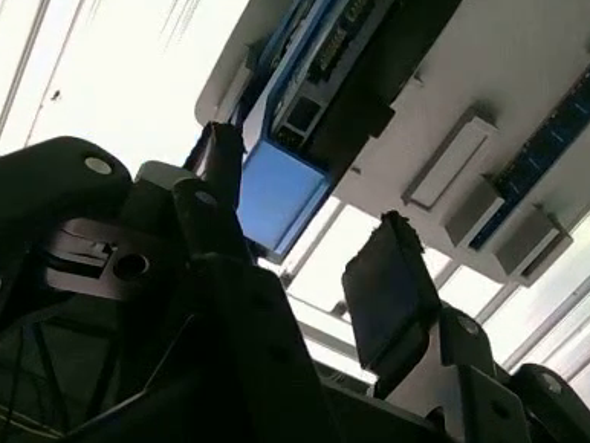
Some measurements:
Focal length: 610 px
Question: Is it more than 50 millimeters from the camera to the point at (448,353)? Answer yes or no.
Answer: yes

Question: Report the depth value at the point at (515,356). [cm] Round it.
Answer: It's about 40 centimeters away.

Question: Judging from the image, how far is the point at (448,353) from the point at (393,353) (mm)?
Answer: 20 millimeters or so.

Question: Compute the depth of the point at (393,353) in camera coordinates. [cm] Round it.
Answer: 13 centimeters from the camera.

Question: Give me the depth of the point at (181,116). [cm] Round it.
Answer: The depth is 31 centimeters.

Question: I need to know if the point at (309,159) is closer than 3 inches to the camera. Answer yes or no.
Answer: no

